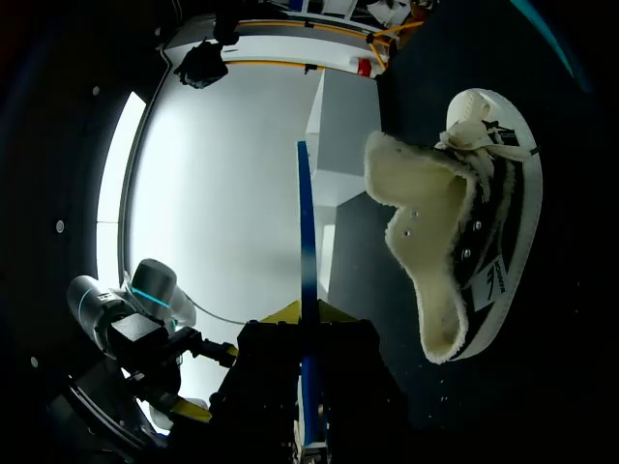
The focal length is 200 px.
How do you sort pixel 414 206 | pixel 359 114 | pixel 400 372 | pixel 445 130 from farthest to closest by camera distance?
pixel 359 114 → pixel 400 372 → pixel 445 130 → pixel 414 206

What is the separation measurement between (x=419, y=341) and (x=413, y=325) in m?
0.028

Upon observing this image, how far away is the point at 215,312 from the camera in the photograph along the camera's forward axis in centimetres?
160.0

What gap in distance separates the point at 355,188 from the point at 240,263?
1374 millimetres

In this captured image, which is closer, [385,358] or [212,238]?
[385,358]

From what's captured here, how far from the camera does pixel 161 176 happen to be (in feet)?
4.899

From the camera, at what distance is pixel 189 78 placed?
95.8cm

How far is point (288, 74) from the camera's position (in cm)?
156.8

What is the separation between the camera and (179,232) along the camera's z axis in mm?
1543

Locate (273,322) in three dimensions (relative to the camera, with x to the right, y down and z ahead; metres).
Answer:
(-0.017, 0.043, 0.086)

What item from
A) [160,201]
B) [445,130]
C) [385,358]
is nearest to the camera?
[445,130]

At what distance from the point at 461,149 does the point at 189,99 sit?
90.18 inches

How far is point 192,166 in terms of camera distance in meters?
1.526

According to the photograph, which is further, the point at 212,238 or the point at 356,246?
the point at 212,238

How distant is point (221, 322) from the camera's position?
1.602 meters

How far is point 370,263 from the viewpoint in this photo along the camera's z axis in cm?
42.1

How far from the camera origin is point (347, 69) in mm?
1735

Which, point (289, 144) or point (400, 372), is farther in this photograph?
point (289, 144)

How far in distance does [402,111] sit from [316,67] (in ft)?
3.836

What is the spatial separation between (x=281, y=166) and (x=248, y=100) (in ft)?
2.491

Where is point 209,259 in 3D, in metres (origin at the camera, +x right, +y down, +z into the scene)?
(-0.861, 0.257, 1.584)

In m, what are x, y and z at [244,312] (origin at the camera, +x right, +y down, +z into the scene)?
(-0.581, 0.733, 1.626)

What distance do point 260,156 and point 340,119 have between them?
1350 millimetres
